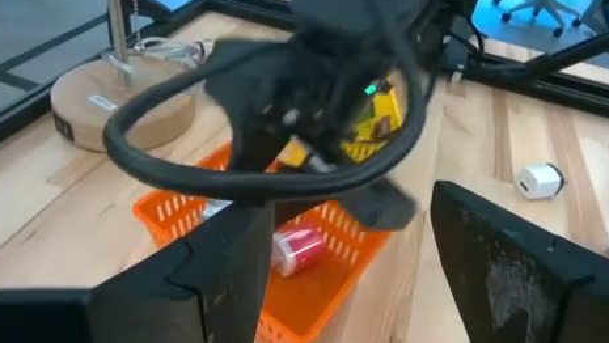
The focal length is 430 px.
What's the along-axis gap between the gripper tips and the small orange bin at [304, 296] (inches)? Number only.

6.2

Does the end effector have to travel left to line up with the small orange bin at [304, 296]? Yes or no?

Yes

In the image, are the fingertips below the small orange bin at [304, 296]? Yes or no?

No

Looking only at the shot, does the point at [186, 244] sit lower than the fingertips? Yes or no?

Yes

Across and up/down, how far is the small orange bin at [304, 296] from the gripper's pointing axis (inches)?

left 0.9, down 6.8

